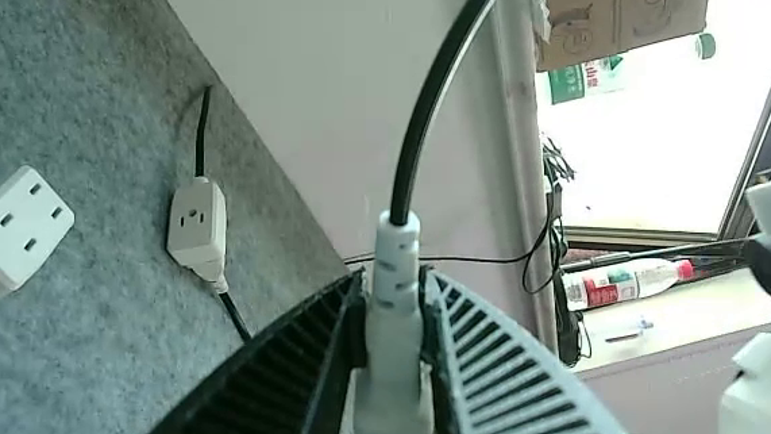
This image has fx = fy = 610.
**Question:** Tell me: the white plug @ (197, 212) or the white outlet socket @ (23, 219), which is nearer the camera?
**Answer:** white outlet socket

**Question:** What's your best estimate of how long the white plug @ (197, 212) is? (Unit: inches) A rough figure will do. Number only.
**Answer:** 2

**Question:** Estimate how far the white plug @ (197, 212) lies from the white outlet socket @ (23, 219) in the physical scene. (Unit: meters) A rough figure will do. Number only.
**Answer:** 0.14

